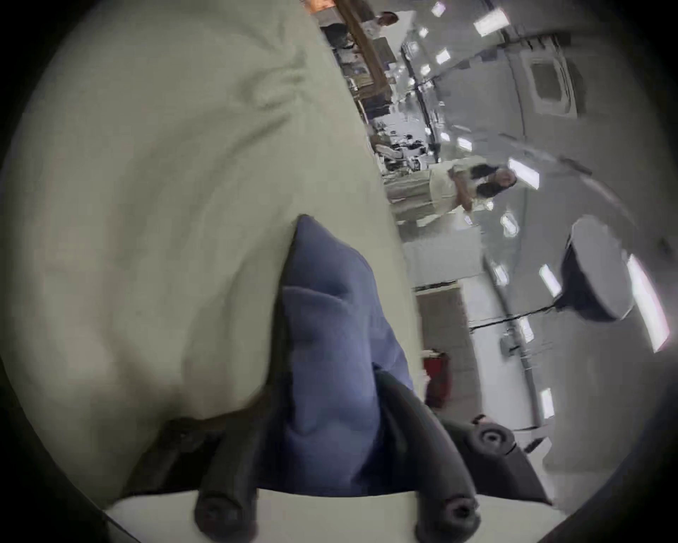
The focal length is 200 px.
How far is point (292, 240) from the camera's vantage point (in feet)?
0.440

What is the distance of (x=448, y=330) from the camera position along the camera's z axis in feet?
3.692

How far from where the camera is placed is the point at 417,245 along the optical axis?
3.255 meters

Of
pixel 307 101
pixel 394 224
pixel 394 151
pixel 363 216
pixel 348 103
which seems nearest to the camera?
pixel 307 101

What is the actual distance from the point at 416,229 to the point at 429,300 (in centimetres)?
249.6

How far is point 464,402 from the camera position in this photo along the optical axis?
2.553ft

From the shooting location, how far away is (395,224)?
96.6cm

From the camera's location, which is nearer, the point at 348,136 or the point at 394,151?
the point at 348,136

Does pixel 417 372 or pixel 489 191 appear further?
pixel 489 191

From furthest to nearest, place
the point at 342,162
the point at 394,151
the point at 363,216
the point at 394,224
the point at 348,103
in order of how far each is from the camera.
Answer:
the point at 394,151 → the point at 394,224 → the point at 348,103 → the point at 363,216 → the point at 342,162

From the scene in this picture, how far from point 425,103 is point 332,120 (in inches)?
328.14

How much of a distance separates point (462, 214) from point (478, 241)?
74.4cm

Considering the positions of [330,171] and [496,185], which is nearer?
[330,171]

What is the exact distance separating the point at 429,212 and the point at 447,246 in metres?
2.000

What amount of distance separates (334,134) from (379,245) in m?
0.244

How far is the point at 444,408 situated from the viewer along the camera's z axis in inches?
31.56

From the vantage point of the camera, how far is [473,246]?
294.7 centimetres

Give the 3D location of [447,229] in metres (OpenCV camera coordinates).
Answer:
(1.857, -0.727, 3.111)

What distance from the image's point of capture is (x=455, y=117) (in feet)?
16.825

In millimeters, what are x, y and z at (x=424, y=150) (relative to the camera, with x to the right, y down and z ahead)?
(1502, -2157, 2933)

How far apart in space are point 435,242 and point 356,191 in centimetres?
323.7

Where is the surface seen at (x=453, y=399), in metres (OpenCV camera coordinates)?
(0.605, 0.676, 0.814)

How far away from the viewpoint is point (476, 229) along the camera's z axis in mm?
2779
